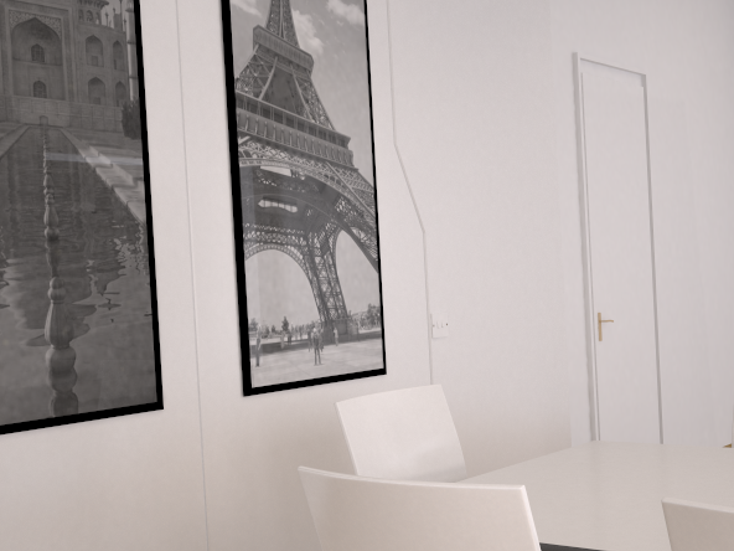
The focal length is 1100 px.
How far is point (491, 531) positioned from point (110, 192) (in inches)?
82.4

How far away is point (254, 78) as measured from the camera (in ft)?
12.9

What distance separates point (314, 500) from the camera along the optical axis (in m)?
1.95

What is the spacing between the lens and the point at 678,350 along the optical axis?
696cm

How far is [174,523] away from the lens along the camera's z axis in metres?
3.58

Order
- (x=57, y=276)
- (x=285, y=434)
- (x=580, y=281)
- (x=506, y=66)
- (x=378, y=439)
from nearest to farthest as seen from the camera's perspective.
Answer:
(x=378, y=439)
(x=57, y=276)
(x=285, y=434)
(x=506, y=66)
(x=580, y=281)

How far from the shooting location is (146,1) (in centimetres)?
360

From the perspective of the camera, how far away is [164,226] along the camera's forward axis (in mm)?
3607

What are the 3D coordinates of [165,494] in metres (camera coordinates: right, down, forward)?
(-0.65, 0.71, 3.56)

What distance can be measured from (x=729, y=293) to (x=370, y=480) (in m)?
6.37

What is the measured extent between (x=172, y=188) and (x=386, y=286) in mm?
1140

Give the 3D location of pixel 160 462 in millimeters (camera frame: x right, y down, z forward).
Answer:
(-664, 602, 3547)

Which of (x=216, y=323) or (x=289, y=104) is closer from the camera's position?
(x=216, y=323)

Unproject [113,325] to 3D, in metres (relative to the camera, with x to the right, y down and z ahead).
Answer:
(-0.78, 0.16, 3.41)

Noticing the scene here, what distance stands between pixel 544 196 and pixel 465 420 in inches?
50.2

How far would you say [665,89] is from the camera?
696cm

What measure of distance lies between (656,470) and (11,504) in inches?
70.6

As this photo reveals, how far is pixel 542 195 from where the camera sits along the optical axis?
5.43m

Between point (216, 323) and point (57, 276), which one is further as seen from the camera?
point (216, 323)

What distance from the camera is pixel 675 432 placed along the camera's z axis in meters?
6.87

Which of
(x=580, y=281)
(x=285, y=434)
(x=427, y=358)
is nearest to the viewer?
(x=285, y=434)

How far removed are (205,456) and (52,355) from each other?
69 centimetres

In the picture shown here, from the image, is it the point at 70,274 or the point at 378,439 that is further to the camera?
the point at 70,274
